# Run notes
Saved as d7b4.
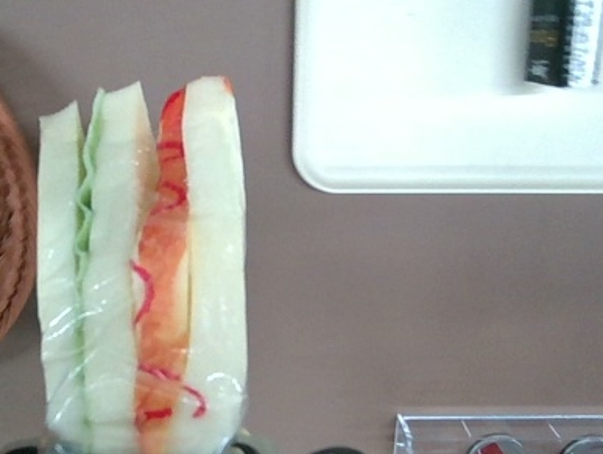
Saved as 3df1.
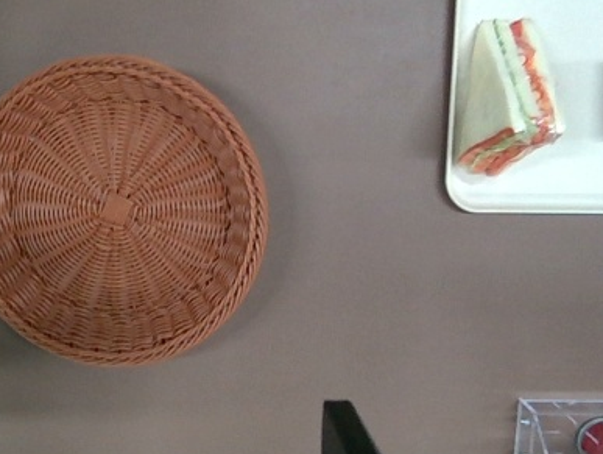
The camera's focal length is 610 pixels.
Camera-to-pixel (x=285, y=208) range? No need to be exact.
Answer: 62 centimeters
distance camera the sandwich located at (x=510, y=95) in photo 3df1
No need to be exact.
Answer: 53 centimeters
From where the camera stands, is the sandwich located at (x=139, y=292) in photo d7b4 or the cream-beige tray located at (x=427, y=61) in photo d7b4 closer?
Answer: the sandwich
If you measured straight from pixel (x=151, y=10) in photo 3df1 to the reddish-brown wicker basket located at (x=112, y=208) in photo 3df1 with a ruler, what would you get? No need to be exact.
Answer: 20 centimeters
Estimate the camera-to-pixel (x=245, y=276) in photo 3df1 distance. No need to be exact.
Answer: 57 centimeters
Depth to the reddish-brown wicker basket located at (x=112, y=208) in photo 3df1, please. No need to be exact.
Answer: 58 centimeters
